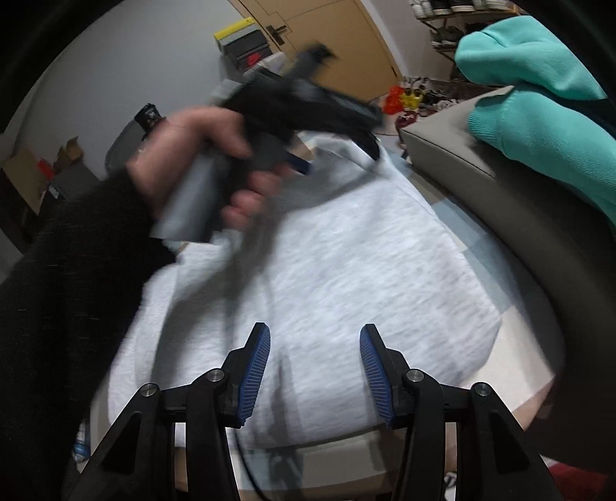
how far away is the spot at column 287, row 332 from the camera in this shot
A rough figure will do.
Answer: around 16 cm
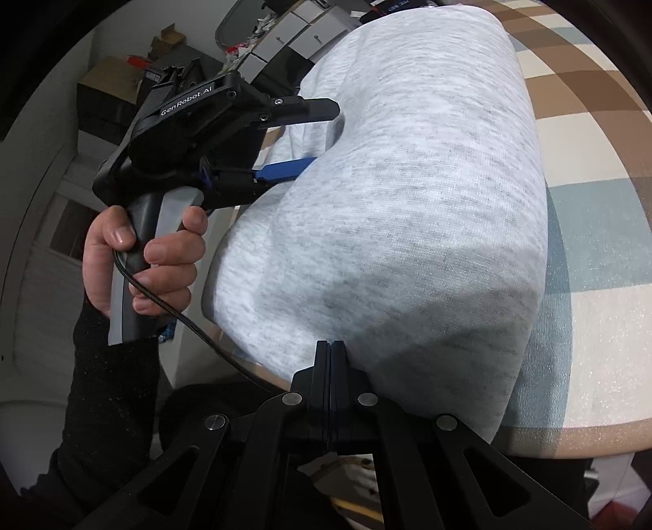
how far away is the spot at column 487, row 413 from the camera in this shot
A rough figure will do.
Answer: around 6 cm
